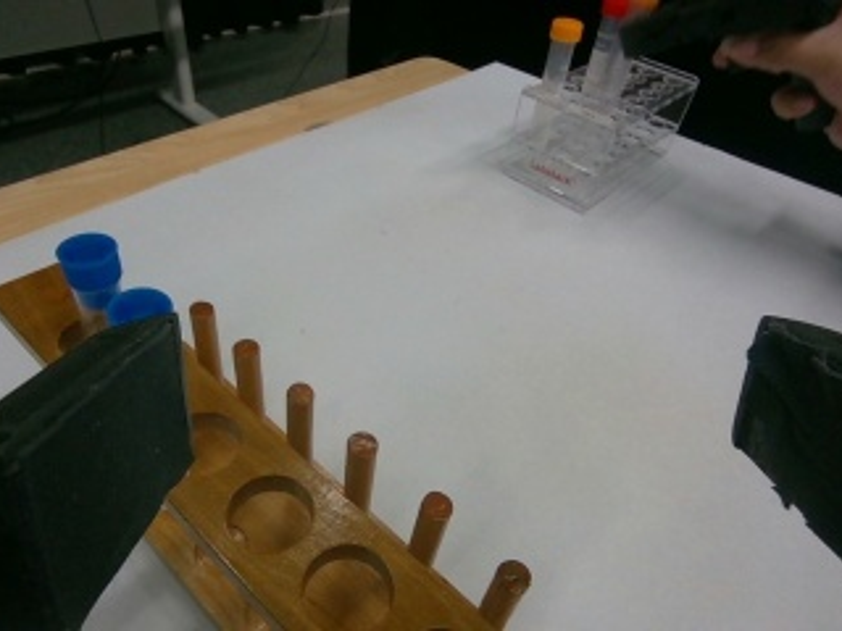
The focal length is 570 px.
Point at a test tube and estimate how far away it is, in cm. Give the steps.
Pixel: (88, 256)
Endpoints: (71, 288), (120, 270)
Size in the image = sqrt((120 - 71)^2 + (288 - 270)^2) = 52 px
Physical size ≈ 1.4 cm
Distance from the camera = focal length * physical size / size in the image = 570 * 1.4 / 52 = 15.3 cm
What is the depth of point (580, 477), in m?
0.271
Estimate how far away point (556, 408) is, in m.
0.299
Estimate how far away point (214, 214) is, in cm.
39.4
